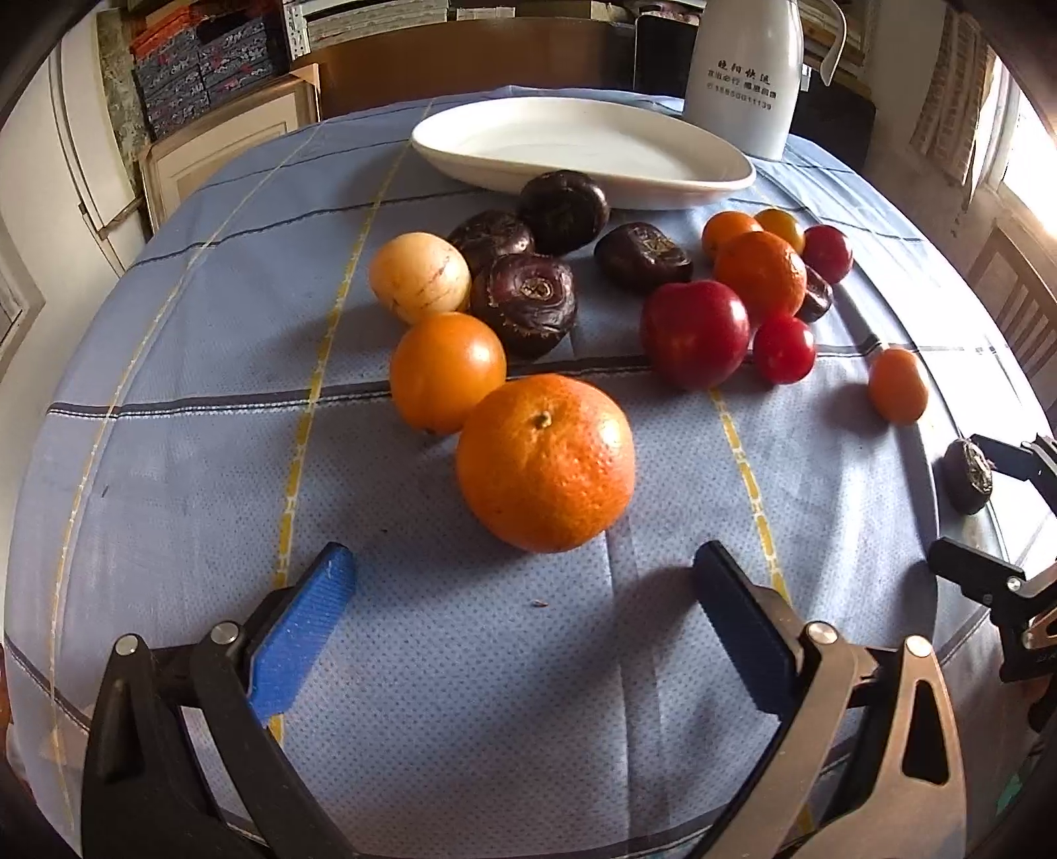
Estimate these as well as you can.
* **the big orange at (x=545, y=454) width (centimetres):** 4.4
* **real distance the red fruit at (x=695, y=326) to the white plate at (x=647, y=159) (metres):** 0.247
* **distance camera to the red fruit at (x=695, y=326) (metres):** 0.123
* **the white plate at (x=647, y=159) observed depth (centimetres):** 27.0
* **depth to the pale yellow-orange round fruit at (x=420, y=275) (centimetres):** 13.4
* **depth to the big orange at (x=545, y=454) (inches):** 3.5
